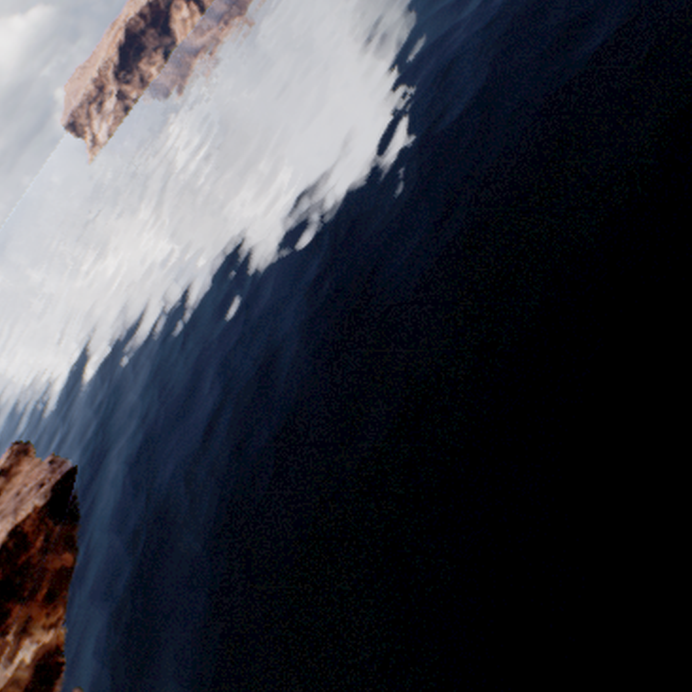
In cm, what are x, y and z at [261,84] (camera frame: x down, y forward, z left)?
(-2997, 6580, 961)

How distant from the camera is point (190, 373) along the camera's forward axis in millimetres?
42865

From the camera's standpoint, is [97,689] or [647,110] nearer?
[647,110]

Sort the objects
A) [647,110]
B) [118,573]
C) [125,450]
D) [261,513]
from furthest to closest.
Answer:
[125,450] → [118,573] → [261,513] → [647,110]

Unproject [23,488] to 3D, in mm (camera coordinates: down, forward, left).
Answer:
(11257, 54364, 26569)

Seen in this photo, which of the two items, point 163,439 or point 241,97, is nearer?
point 163,439

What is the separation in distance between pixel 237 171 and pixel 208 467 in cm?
3254

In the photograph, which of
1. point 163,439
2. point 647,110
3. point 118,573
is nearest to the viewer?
point 647,110

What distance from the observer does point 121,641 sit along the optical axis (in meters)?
33.5

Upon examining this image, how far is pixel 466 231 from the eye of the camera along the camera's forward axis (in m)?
26.1

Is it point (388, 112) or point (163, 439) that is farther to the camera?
point (163, 439)

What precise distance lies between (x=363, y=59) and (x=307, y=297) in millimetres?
22851

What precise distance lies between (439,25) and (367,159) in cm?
1088

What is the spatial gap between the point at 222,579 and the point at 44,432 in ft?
142

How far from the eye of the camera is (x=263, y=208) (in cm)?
4680

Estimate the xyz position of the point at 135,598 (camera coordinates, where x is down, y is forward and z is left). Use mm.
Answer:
(12683, 34528, 10804)

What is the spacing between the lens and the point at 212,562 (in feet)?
99.5

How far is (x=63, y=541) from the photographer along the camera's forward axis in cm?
4636

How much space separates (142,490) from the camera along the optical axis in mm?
40002

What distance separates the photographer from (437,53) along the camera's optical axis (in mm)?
35857

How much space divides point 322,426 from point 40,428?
49118 mm

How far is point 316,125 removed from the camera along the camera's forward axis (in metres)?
46.4

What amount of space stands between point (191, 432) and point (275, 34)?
186 feet
